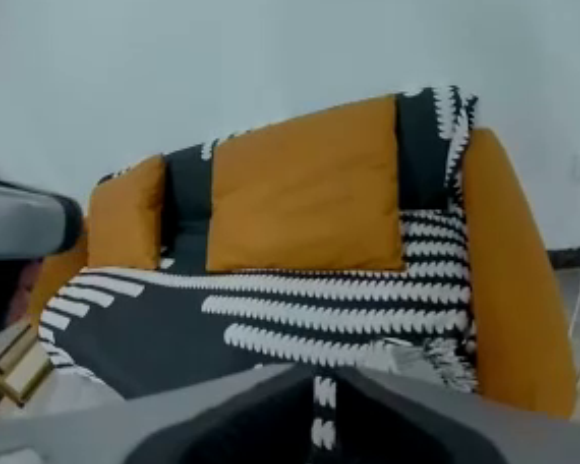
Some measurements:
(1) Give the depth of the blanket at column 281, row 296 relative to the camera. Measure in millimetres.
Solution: Around 626 millimeters.
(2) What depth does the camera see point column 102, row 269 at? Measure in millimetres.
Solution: That's 1107 millimeters.
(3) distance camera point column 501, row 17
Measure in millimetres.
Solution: Approximately 478 millimeters.
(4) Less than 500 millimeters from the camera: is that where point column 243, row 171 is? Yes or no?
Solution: No
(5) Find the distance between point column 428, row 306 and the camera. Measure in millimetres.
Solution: Its depth is about 474 millimeters.
